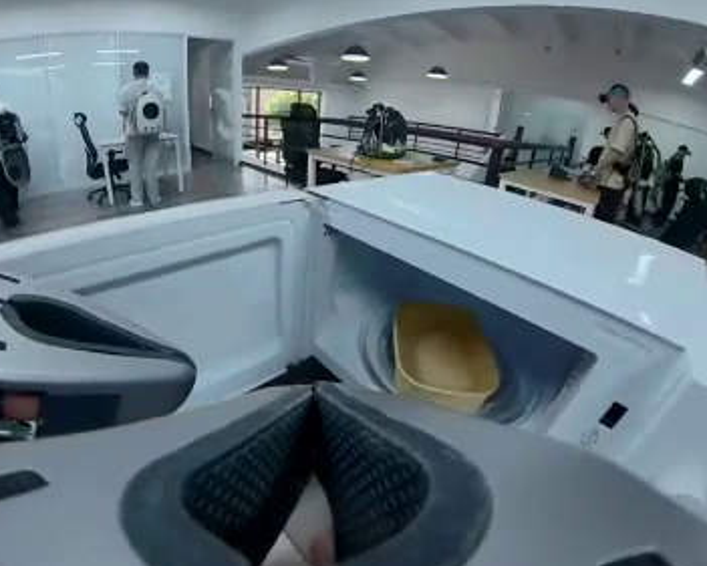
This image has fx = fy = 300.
container position in the image: (444, 355)
